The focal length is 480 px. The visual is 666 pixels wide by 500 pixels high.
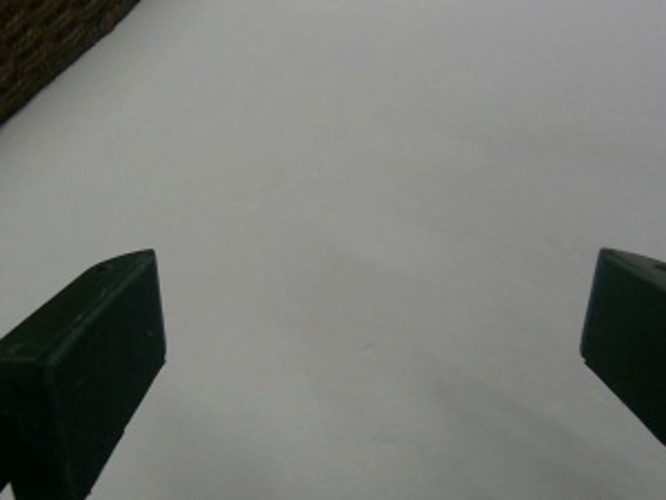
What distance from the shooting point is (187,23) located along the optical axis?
309 millimetres

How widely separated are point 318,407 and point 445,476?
46mm

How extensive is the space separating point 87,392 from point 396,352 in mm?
116

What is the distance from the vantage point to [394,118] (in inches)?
8.65

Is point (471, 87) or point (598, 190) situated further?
point (471, 87)

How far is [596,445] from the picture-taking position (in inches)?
5.47

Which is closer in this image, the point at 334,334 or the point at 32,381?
the point at 32,381

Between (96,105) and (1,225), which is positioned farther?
(96,105)

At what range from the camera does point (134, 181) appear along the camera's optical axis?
0.249m

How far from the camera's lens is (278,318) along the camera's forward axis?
0.612 feet

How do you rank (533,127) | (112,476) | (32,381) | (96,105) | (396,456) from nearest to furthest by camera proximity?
(32,381) → (396,456) → (112,476) → (533,127) → (96,105)

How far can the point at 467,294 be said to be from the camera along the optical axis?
17.1 cm

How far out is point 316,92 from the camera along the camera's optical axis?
0.243m

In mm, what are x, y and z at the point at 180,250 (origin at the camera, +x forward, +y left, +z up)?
(217, 69, 0)

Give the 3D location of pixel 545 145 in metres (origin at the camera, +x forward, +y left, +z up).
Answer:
(0.192, -0.084, 0.041)

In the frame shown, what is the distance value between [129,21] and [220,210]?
198 millimetres

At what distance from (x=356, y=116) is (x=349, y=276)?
8.3 cm

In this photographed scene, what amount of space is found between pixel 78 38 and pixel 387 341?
0.971 feet

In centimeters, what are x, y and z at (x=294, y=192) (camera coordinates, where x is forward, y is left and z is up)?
(21.5, 1.7, 2.6)

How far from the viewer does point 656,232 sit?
163 mm

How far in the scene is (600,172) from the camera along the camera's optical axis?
7.07 inches

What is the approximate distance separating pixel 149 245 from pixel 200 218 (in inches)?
1.07

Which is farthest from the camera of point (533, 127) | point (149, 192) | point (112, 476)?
point (149, 192)
